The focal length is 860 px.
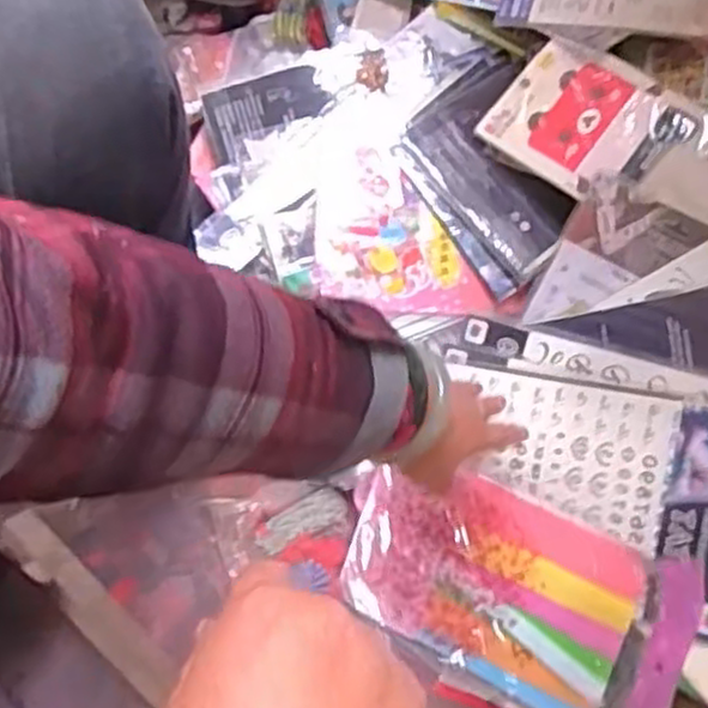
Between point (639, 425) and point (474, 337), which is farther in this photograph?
point (474, 337)

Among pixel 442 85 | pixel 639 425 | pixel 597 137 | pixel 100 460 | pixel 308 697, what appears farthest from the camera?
pixel 442 85

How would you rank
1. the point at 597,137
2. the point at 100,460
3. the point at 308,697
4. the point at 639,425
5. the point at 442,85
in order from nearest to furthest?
the point at 308,697 < the point at 100,460 < the point at 639,425 < the point at 597,137 < the point at 442,85

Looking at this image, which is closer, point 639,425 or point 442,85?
point 639,425

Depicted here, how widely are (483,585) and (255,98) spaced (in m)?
0.460

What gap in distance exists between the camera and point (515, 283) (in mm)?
714

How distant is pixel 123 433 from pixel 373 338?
147 mm

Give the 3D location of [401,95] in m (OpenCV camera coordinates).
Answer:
(0.044, -0.228, 0.755)

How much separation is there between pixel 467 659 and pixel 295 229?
0.375 metres

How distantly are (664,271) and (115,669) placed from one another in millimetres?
551

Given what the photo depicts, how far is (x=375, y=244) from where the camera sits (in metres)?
0.724

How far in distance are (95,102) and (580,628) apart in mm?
473

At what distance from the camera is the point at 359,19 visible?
0.813m

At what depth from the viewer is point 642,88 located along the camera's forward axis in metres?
0.690

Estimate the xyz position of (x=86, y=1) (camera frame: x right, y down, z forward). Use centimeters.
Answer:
(-10.8, -14.6, 37.7)

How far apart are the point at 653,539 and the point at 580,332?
171 millimetres

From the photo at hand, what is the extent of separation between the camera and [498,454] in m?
0.683

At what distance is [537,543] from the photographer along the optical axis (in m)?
0.648

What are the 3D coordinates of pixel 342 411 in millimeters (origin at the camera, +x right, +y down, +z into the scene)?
(-4, 28, 422)

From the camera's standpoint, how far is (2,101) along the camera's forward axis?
1.212 feet

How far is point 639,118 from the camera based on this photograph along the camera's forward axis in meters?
0.685

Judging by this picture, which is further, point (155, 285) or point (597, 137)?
point (597, 137)

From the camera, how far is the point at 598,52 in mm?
709
